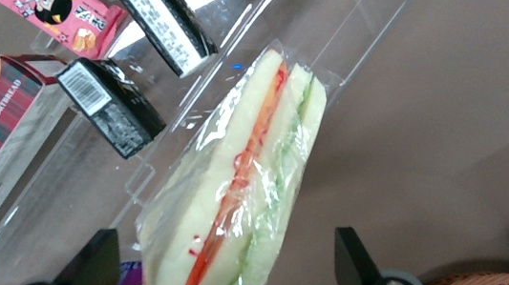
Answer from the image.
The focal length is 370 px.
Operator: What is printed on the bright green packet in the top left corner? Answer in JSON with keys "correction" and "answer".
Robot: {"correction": "The packet in the top left corner is pink, not green.", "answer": "It has a dark and yellow picture and some lettering that is hard to read."}
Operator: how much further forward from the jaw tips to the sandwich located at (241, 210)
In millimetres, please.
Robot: 8
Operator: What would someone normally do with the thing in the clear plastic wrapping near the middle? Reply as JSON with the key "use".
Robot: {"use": "unwrapped and eaten as a snack or light meal"}
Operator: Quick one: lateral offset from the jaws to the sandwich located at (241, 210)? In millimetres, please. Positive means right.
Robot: +4
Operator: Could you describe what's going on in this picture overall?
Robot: A camera looks down on a plastic-wrapped sandwich with pale bread and red and green layers, above a brownish surface. Clear plastic trays or dividers run diagonally across the view, with a pink packet and dark boxes bearing barcodes at the upper left. Two dark gripper fingers show at the bottom edge.
